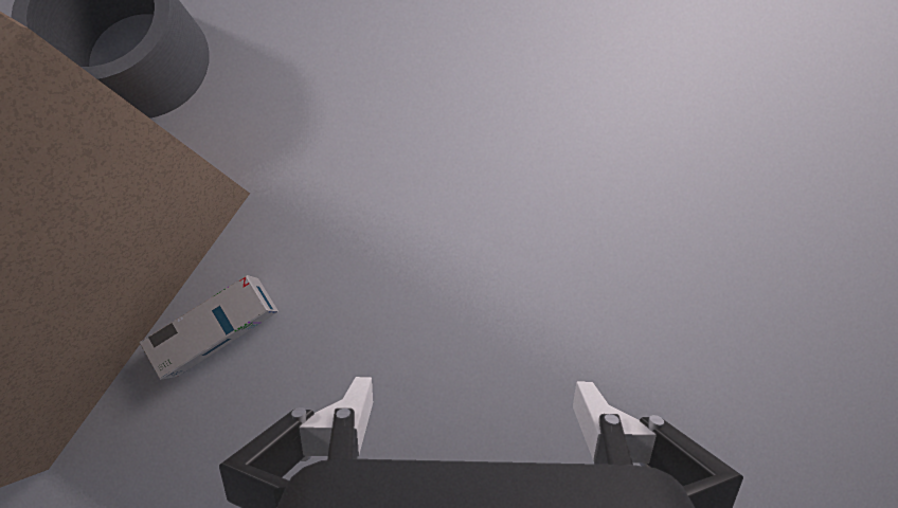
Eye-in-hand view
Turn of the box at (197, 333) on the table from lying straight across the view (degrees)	34 deg
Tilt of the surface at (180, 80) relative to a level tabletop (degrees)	90 deg
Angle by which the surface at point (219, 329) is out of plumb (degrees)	90 deg
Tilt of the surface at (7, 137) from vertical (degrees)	0 deg
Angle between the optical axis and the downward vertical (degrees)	10 deg
